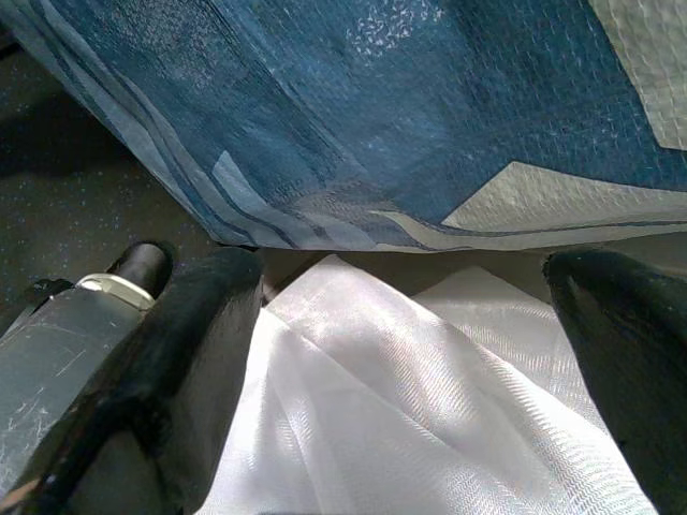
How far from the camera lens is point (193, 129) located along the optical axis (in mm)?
209

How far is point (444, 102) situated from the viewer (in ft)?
0.400

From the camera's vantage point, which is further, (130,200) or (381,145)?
(130,200)

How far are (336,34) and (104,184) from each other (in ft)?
1.747

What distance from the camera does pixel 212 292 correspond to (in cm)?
7.3

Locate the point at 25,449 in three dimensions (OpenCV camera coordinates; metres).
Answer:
(-0.084, 0.052, 0.115)

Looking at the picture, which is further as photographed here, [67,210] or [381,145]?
[67,210]

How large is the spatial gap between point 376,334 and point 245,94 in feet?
0.534

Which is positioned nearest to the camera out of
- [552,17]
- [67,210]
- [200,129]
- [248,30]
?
[552,17]

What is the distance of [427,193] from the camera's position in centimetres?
15.5

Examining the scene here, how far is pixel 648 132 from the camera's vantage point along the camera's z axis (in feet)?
0.307

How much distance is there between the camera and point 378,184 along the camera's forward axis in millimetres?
166

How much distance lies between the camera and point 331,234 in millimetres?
248

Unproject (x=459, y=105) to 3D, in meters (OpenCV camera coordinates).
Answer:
(0.032, -0.041, 0.120)

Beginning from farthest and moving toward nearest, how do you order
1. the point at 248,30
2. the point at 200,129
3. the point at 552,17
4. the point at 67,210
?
1. the point at 67,210
2. the point at 200,129
3. the point at 248,30
4. the point at 552,17

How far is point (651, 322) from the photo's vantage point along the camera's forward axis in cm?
6.6

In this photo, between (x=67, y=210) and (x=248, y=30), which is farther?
(x=67, y=210)

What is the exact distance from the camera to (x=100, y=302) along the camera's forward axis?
0.218 m

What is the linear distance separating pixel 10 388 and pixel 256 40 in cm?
13.3

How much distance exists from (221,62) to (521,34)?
0.341 feet

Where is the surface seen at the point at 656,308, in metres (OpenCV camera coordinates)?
(0.048, 0.009, 0.067)

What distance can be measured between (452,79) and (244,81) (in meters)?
0.078
